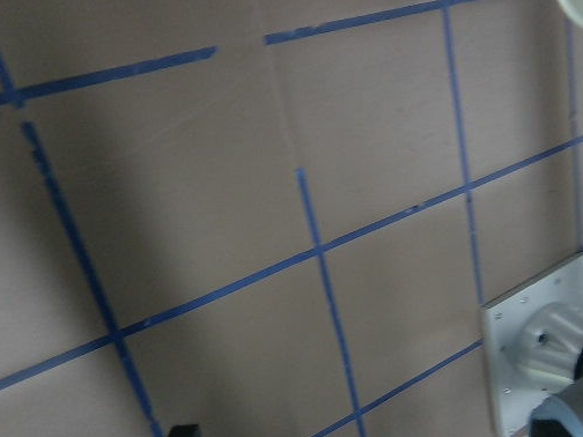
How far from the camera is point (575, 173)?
2.738 feet

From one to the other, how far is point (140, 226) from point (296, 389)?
28.3 cm

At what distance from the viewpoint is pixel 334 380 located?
68.1cm

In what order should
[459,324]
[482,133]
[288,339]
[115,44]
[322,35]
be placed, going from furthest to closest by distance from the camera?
[459,324] > [482,133] > [288,339] > [322,35] > [115,44]

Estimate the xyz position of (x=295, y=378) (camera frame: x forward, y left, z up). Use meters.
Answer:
(0.651, -0.005, -0.196)

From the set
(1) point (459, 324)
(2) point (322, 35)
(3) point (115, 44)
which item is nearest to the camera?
(3) point (115, 44)

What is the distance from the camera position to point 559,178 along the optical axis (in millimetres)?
817

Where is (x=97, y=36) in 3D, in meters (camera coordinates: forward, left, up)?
(0.482, 0.167, 0.158)

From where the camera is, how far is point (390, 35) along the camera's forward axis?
62.2 centimetres

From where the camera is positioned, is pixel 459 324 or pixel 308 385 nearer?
pixel 308 385

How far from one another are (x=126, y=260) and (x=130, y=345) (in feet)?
0.290

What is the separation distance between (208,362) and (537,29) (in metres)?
0.616

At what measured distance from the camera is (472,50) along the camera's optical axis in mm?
684

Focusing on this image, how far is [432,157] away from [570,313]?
375 millimetres

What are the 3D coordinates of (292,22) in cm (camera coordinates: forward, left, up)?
(56.3, -0.1, 20.2)

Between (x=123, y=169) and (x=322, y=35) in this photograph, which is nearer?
(x=123, y=169)

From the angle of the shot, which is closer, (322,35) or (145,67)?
(145,67)

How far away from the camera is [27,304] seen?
49.5cm

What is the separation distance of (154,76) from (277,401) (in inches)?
15.48

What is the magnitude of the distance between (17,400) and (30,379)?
0.022 metres

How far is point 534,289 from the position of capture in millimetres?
824

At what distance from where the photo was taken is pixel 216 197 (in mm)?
559

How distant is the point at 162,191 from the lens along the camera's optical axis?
0.533 metres
